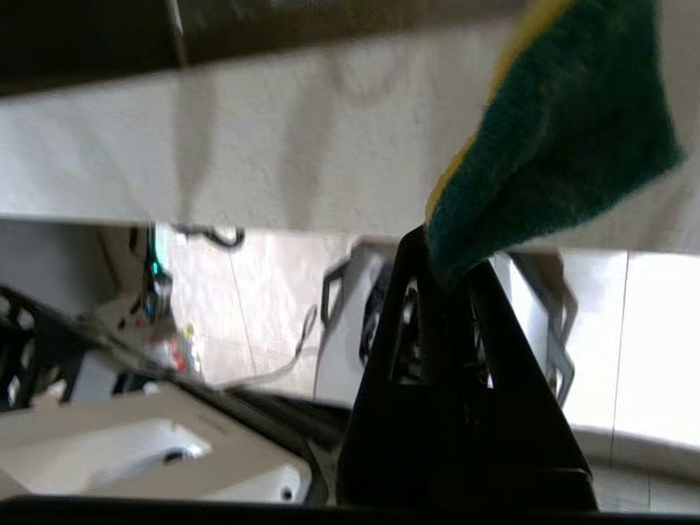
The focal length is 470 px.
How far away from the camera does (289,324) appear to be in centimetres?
163.6

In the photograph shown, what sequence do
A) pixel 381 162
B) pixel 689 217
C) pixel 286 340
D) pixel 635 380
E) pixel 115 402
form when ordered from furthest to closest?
1. pixel 286 340
2. pixel 635 380
3. pixel 115 402
4. pixel 381 162
5. pixel 689 217

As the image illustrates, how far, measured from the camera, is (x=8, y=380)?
57.7 centimetres

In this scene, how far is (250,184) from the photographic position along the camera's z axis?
307mm

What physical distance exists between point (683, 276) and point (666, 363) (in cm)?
20.7

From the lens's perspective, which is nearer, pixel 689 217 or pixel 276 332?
pixel 689 217

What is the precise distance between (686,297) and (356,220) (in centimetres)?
102.4

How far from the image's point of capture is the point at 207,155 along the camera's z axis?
1.044 feet

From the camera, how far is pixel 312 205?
285 mm

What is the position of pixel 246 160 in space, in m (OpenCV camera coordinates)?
(-0.064, -0.064, 0.301)

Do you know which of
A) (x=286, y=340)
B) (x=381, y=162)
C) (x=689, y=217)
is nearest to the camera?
(x=689, y=217)

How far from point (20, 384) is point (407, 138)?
0.57 meters

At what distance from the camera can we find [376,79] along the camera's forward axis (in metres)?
0.24

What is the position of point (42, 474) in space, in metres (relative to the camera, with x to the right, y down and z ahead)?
(-0.196, 0.136, 0.318)

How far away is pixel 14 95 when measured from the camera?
18.03 inches

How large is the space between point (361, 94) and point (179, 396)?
1.238 ft

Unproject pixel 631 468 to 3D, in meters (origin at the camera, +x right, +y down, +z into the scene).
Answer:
(0.682, 0.500, 1.066)

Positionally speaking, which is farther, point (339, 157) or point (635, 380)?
point (635, 380)

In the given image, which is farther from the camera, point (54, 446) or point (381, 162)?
point (54, 446)

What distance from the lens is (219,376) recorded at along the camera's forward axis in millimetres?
1887

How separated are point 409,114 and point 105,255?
216.1 centimetres

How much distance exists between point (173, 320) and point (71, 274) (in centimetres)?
48.0

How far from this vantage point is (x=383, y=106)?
24.0cm
